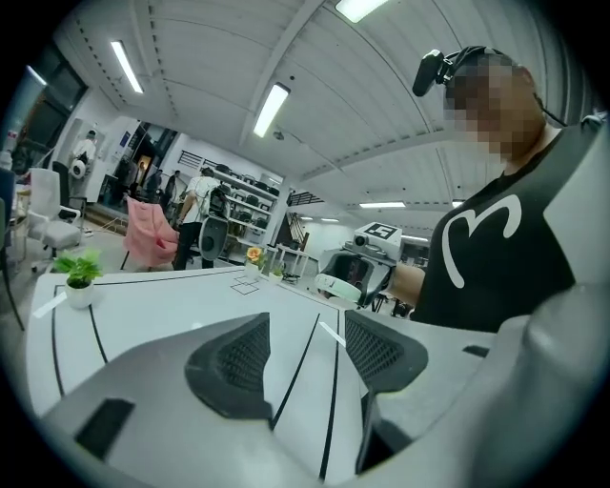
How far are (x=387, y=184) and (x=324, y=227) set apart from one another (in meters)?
3.340

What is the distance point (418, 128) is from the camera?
4.393 ft

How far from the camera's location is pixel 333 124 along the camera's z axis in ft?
6.304

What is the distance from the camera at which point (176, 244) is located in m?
1.593

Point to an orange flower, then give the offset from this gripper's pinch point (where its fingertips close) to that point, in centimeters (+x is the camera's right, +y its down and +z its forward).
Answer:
(254, 255), offset (-23.9, 0.7, 50.3)

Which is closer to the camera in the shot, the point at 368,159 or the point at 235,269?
the point at 235,269

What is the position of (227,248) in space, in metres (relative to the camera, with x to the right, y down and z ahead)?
(-1.684, 0.126, 2.842)

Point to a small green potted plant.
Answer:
(77, 276)

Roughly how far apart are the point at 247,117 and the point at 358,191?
3.278 metres

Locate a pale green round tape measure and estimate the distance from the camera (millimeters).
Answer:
[331,284], 150 millimeters

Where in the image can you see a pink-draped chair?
(149,233)

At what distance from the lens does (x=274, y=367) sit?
0.710ft

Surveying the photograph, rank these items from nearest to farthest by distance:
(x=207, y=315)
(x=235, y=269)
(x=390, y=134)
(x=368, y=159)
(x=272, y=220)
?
(x=207, y=315)
(x=235, y=269)
(x=390, y=134)
(x=368, y=159)
(x=272, y=220)

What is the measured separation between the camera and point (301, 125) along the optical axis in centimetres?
213.7

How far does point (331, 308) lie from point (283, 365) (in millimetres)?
410

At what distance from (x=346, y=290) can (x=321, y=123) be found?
8.954 feet

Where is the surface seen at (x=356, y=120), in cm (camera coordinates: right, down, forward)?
(74.7, -180.7, 169.0)

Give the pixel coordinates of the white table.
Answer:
(171, 304)

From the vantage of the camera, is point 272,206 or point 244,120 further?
point 272,206

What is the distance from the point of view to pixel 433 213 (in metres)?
3.134

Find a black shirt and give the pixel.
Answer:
[495,257]

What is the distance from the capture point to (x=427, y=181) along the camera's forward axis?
2.263 metres

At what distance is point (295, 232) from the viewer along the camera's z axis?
6.040m
